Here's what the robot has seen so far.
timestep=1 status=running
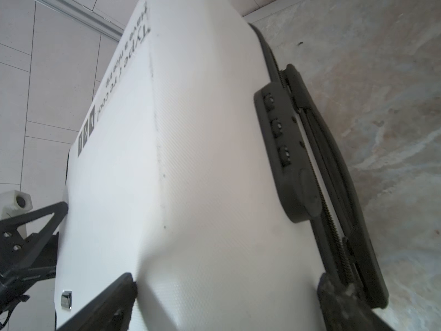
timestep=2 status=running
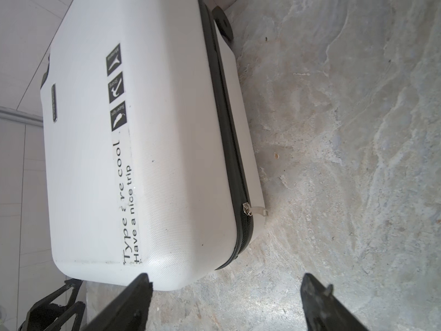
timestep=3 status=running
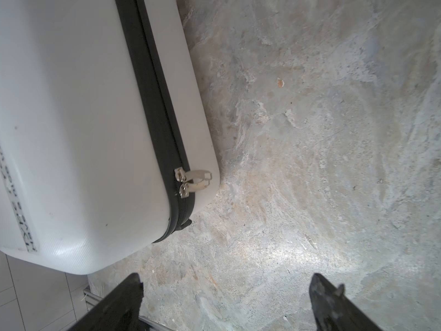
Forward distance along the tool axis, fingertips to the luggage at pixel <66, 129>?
~0.06 m
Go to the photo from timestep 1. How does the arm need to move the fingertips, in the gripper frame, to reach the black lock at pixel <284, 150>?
0.04 m to the right; 0.05 m up; 0.03 m forward
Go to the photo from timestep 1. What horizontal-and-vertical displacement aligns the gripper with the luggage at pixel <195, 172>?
0.01 m to the left; 0.05 m up
